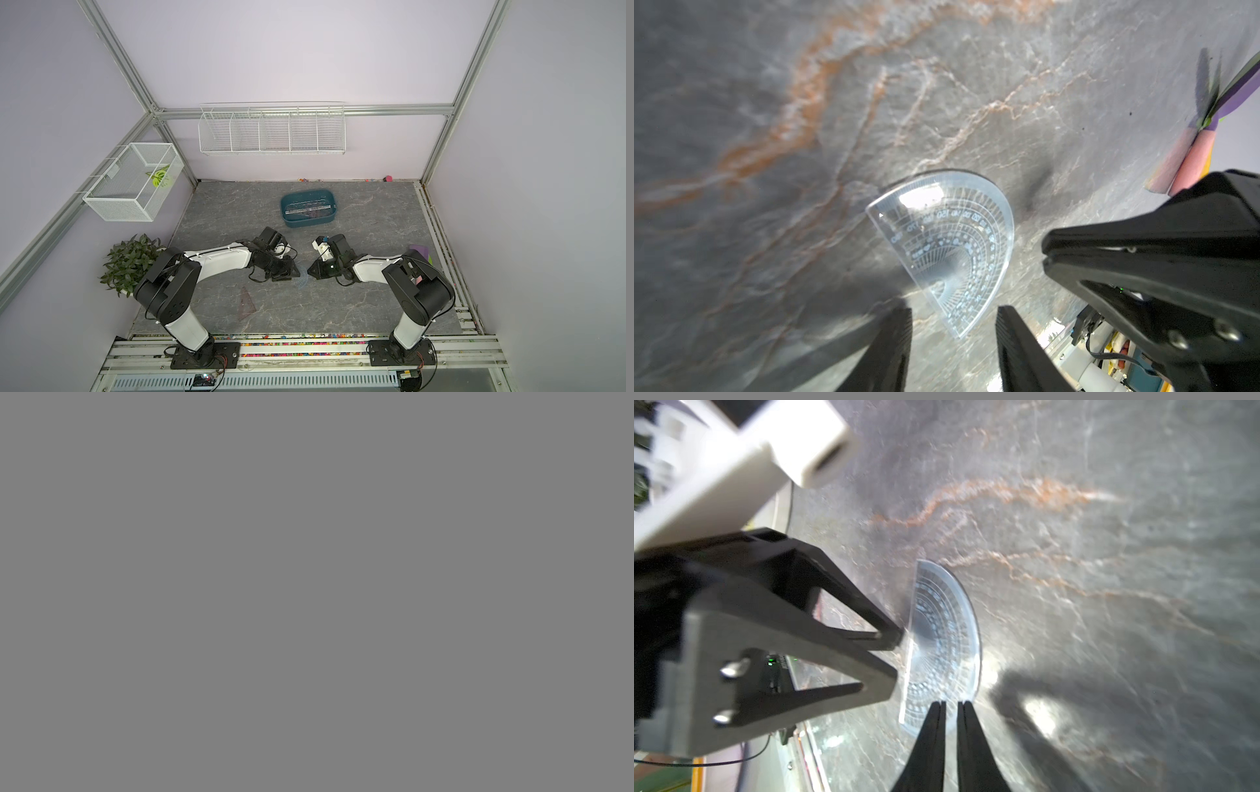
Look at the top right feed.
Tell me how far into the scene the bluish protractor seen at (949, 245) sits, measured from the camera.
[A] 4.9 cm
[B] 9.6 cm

[B]

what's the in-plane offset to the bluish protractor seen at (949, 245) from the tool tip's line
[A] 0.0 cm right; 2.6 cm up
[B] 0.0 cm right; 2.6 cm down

[A]

